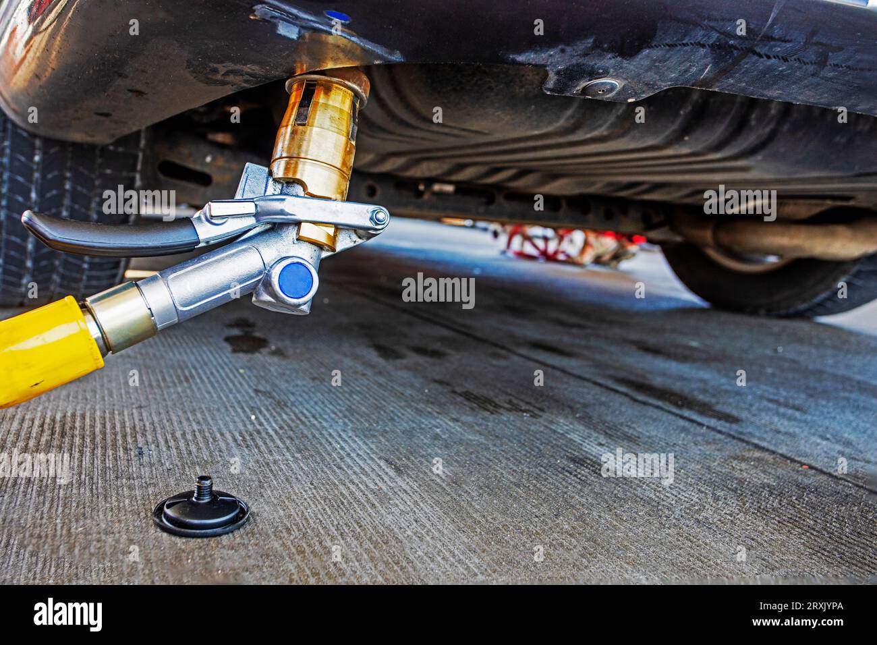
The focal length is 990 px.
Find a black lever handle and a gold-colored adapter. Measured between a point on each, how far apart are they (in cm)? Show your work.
Black lever handle: at (112, 237), depth ~ 71.7 cm
Gold-colored adapter: at (320, 139), depth ~ 75.4 cm
Difference in the image plane ~ 16.5 cm
Depth difference = 75.4 - 71.7 = 3.7 cm
Straight-line distance = sqrt(difference in the image plane**2 + depth difference**2) = sqrt(16.5**2 + 3.7**2) = 16.9 cm
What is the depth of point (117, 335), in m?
0.717
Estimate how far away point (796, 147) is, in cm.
100.5
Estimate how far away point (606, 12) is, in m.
0.703
